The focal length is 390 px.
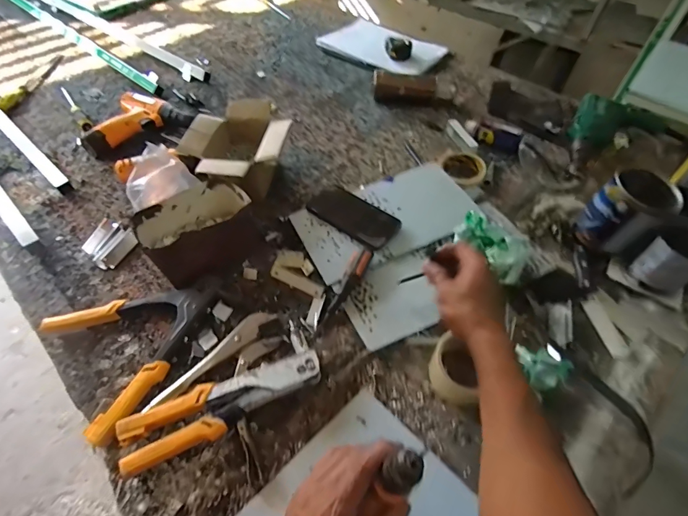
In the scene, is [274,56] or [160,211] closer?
[160,211]

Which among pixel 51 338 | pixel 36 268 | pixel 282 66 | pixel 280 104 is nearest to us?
pixel 51 338

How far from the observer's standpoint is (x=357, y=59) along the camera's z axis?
1.114 meters

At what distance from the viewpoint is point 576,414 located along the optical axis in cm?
50.3

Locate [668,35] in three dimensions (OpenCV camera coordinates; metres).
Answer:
(1.213, -0.831, 1.443)

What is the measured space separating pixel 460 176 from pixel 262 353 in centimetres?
53.9

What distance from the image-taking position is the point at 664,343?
0.576 metres

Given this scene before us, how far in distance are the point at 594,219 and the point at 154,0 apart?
1.621 meters

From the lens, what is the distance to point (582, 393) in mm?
533

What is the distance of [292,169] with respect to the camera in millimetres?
819

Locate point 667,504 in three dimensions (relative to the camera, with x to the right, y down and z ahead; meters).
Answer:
(1.018, 0.776, 1.216)

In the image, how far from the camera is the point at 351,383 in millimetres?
526

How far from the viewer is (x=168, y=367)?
1.686 feet

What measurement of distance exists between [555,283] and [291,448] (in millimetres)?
470

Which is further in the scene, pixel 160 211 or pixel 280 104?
pixel 280 104

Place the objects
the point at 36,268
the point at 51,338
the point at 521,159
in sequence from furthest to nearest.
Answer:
the point at 521,159 → the point at 36,268 → the point at 51,338

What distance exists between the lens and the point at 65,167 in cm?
82.0

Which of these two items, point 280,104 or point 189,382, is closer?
point 189,382

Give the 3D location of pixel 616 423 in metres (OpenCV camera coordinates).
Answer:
(0.352, 0.214, 0.499)

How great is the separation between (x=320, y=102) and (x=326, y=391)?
750 mm

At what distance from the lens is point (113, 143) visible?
0.838 metres

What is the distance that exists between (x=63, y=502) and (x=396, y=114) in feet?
5.022

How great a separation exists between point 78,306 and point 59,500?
105.1 centimetres
